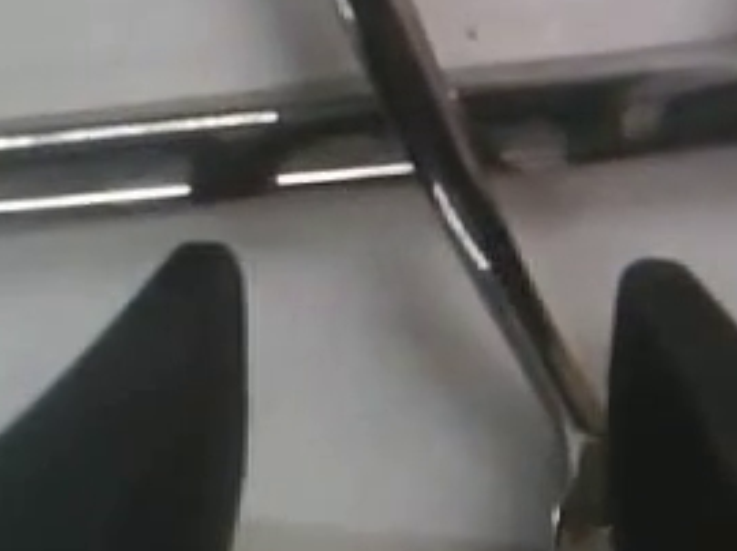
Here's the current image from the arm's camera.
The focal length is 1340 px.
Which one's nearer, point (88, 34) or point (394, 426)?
point (88, 34)
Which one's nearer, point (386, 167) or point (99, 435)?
point (99, 435)
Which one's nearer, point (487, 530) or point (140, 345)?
point (140, 345)
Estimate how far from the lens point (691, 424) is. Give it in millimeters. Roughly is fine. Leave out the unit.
107
